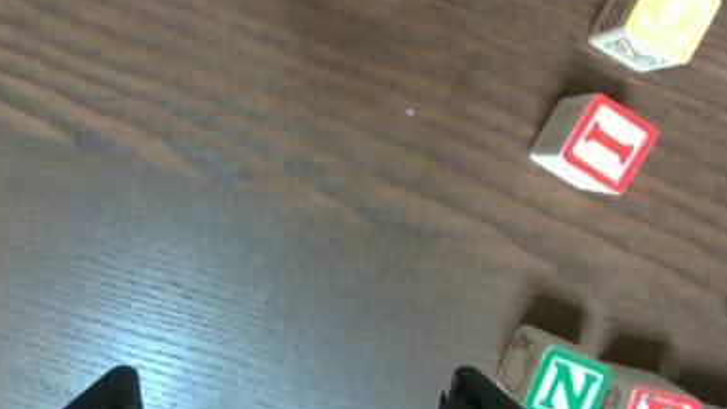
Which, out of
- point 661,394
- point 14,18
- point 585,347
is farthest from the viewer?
point 585,347

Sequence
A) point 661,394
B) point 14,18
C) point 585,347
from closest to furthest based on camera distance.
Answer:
point 14,18
point 661,394
point 585,347

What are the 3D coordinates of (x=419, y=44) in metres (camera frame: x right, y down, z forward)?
(0.023, -0.069, 0.270)

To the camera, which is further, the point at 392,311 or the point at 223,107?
the point at 392,311

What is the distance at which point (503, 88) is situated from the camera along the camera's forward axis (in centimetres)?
27.8

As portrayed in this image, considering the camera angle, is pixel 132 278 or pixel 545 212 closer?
pixel 132 278

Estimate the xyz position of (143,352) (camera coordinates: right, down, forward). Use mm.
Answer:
(-97, 66, 265)

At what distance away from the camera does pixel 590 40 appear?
0.918 feet

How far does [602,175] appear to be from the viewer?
0.840 feet

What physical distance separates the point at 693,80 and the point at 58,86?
27.8cm

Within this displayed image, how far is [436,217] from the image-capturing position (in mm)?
279

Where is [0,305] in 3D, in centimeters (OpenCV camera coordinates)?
(-15.8, 4.4, 25.3)

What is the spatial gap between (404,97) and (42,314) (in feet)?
0.604

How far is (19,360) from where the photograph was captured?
257 mm

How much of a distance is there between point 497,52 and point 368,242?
100 millimetres

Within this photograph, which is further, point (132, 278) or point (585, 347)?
point (585, 347)

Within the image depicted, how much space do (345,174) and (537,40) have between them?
0.102 meters

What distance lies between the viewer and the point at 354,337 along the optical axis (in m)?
0.279

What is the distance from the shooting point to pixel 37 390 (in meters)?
0.259

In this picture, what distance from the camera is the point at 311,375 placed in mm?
277

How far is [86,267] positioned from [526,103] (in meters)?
0.205

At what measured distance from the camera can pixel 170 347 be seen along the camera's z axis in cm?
26.6

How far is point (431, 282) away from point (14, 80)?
201mm
